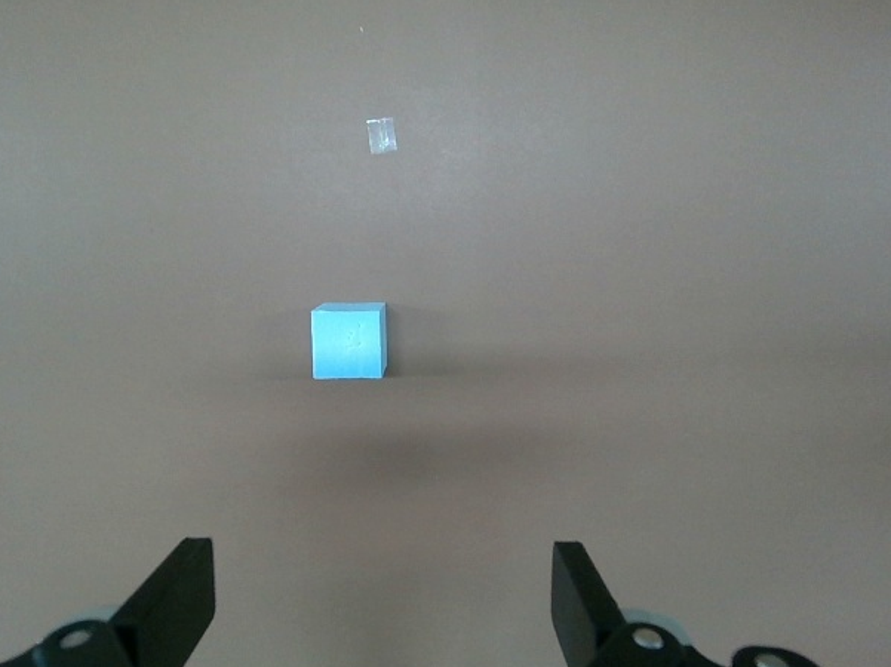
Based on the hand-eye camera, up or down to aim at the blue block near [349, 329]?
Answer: Up.
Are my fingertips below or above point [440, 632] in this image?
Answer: In the image, the fingertips are above point [440, 632].
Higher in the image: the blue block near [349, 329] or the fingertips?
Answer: In the image, the blue block near [349, 329] appears higher than the fingertips.
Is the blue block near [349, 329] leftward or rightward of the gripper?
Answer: Looks like left.
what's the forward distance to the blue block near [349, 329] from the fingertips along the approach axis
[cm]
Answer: About 33.0 cm.
